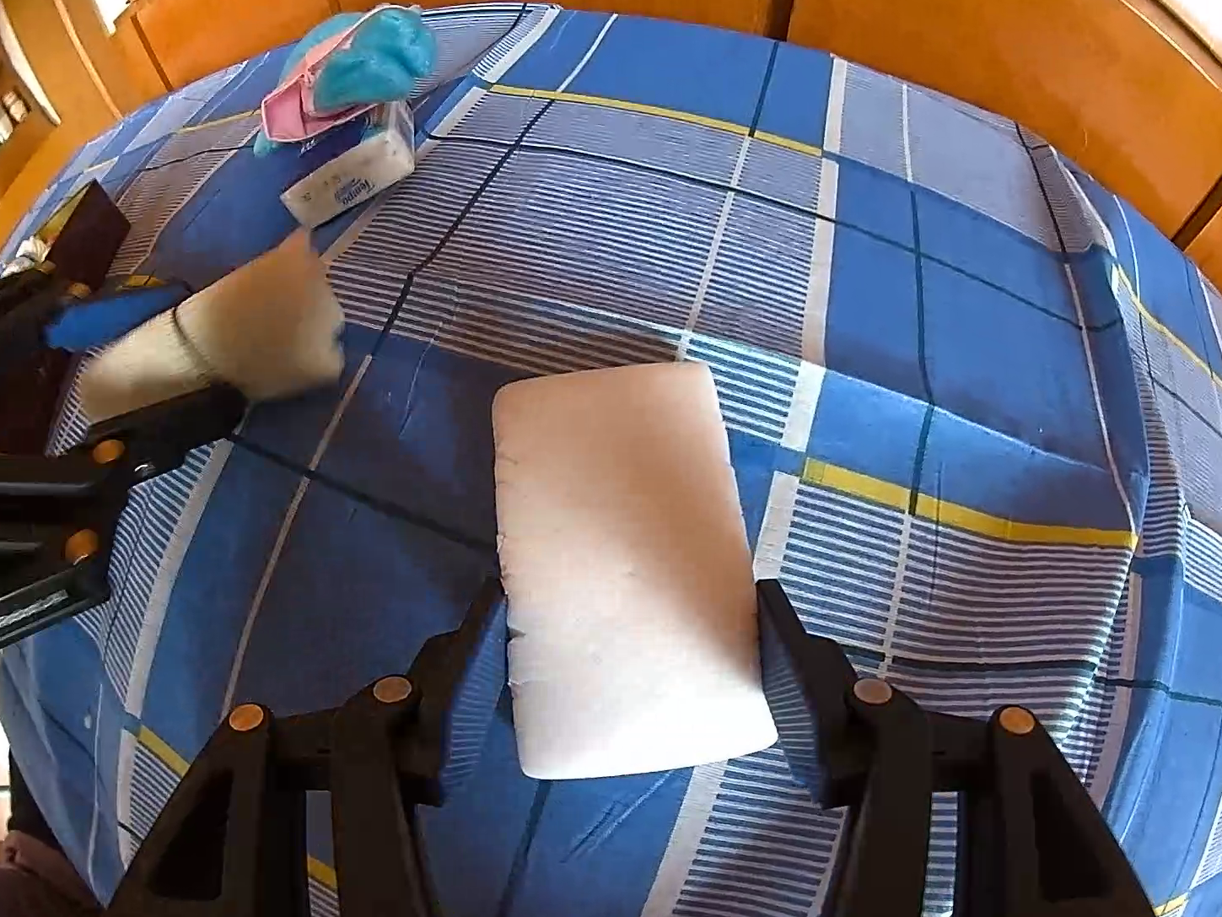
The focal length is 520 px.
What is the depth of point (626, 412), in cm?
12.3
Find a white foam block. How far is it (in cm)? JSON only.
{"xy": [621, 529], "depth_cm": 11.0}
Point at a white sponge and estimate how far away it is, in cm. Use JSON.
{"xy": [264, 326], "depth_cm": 11.3}
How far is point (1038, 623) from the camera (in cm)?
11.4
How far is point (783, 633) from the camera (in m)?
0.09
